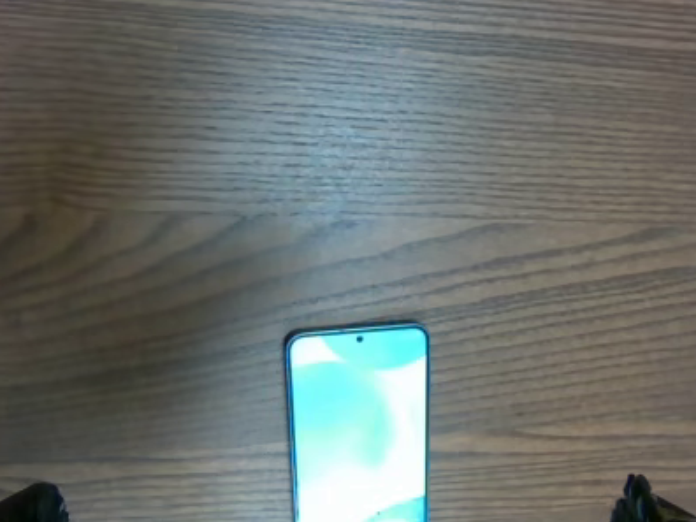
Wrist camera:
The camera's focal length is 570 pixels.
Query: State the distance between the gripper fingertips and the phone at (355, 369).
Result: 19.9 cm
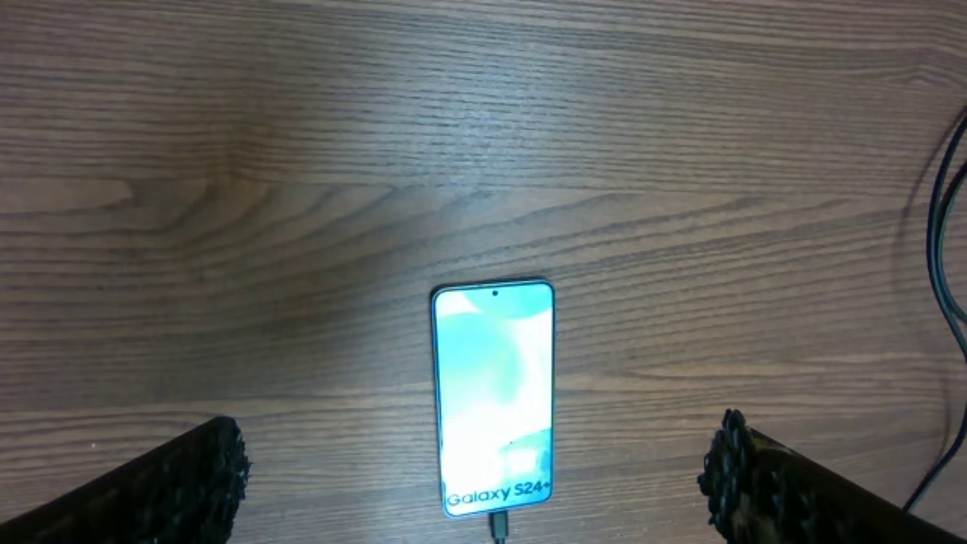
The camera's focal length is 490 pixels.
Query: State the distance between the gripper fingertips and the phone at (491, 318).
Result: 19.9 cm
